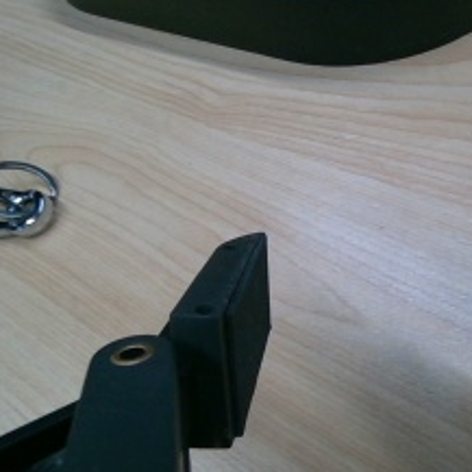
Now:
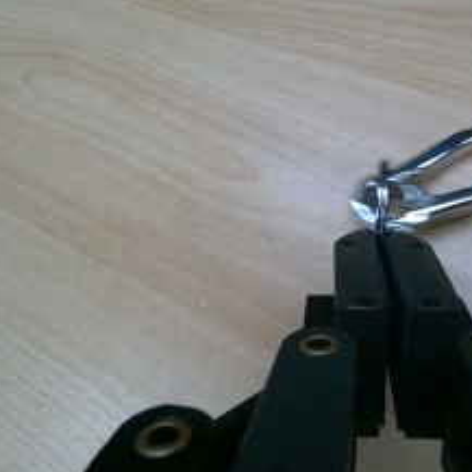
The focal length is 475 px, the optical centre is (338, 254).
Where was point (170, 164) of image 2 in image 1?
[164, 244]
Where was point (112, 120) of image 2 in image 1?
[120, 205]
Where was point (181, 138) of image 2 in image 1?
[176, 222]
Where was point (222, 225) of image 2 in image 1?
hidden
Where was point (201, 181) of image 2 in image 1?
[188, 261]
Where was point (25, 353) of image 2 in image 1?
[16, 411]
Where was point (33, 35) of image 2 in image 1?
[68, 131]
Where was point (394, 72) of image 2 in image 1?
[366, 168]
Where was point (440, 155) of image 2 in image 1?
moved
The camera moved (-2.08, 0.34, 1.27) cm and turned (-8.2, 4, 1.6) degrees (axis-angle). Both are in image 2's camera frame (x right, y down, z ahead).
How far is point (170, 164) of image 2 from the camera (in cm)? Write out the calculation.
In image 1: (164, 244)
Lens distortion: small
With the camera's turn undone = (164, 244) rotated by (8.2, -4, -1.6) degrees = (122, 180)
Disparity in x = 122 - 170 = -48 px
Pixels from centre = 122 - 338 = -216 px
Depth = (focal length * move right - pixels from centre * move ahead) / disparity = (475 * (-2.08) - (-216) * 1.27) / (-48) = (-988 - (-274.32)) / (-48) = -713.68 / (-48) = 14.9 cm
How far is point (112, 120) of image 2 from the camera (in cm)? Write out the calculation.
In image 1: (120, 205)
Lens distortion: small
With the camera's turn undone = (120, 205) rotated by (8.2, -4, -1.6) degrees = (70, 139)
Disparity in x = 70 - 112 = -42 px
Pixels from centre = 70 - 338 = -268 px
Depth = (focal length * move right - pixels from centre * move ahead) / disparity = (475 * (-2.08) - (-268) * 1.27) / (-42) = (-988 - (-340.36)) / (-42) = -647.64 / (-42) = 15.4 cm
